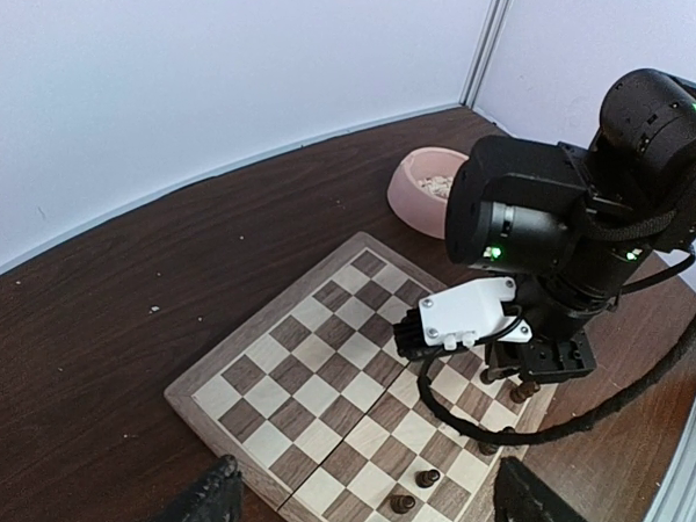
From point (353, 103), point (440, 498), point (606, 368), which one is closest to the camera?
point (440, 498)

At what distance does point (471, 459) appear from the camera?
0.30 m

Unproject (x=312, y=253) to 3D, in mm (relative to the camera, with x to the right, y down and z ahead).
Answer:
(-43, -9, 469)

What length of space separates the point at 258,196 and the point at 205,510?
0.49 m

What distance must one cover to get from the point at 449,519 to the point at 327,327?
0.688 feet

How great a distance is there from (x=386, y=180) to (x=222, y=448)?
43.9 cm

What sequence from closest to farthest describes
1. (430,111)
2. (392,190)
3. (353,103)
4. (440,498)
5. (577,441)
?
(440,498) < (577,441) < (392,190) < (353,103) < (430,111)

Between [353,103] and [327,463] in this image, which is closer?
[327,463]

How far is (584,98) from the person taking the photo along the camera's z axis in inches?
25.31

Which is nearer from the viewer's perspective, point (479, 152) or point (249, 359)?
point (479, 152)

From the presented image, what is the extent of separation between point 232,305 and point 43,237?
1.017 ft

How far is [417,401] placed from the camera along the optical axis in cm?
33.2

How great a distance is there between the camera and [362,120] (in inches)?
27.71

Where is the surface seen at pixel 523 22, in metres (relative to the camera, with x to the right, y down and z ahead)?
(0.367, -0.514, 0.670)

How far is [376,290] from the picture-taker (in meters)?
0.41

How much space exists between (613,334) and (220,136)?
626mm

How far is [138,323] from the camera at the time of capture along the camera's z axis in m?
0.38

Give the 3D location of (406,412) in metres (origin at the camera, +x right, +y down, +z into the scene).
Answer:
(0.051, 0.134, 0.325)

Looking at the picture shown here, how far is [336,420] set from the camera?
313 millimetres

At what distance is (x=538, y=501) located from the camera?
2.51 inches

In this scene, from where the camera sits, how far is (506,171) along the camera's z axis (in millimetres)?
163

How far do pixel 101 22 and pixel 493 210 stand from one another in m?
0.45

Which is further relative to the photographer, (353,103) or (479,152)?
(353,103)
